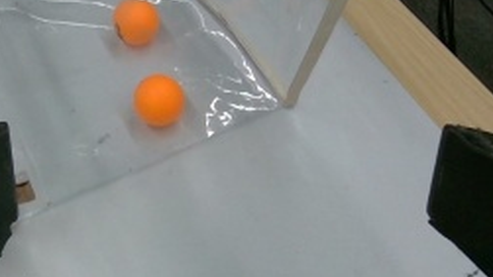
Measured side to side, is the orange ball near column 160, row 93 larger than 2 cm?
yes

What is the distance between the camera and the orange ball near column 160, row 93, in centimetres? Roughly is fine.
32

